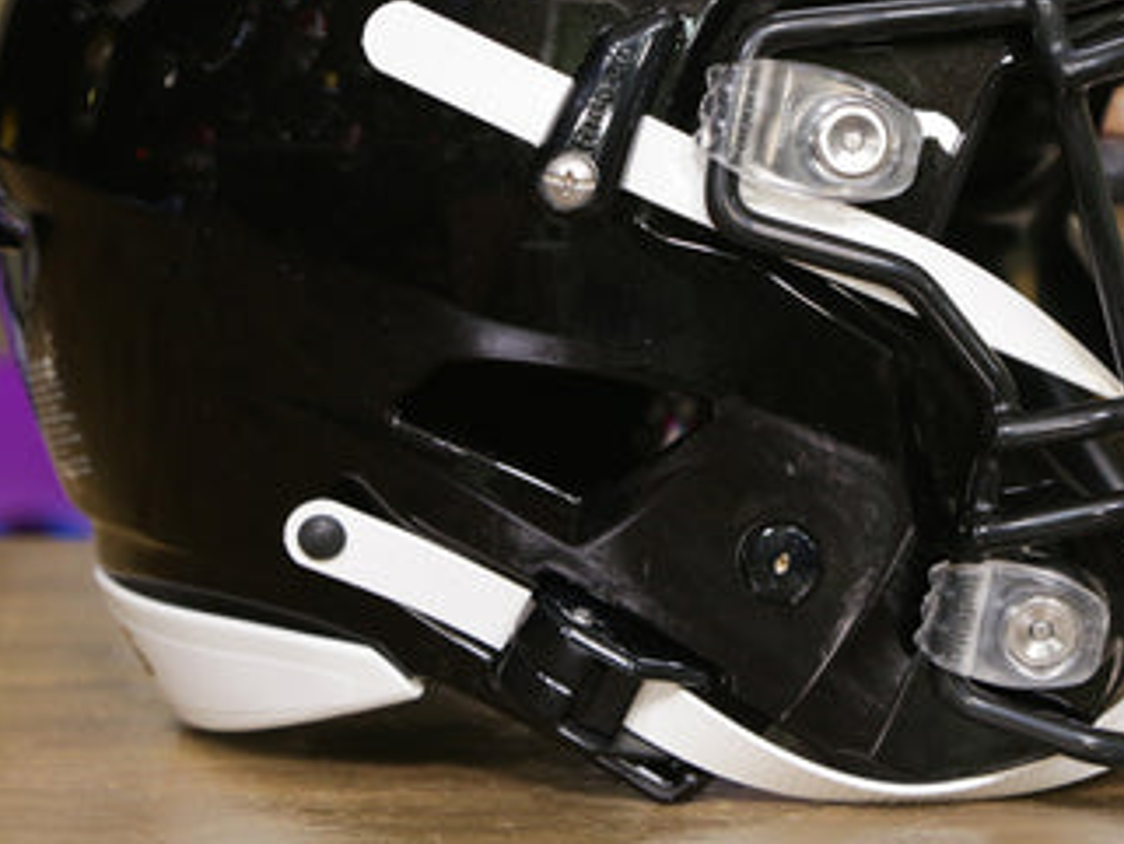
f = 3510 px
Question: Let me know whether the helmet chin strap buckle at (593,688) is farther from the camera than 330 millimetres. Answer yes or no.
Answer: yes

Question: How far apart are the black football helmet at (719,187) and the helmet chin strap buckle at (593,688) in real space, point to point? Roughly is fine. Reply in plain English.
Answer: Estimated: 100 millimetres.

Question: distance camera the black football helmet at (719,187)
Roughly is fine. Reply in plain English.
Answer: It's roughly 655 millimetres from the lens.

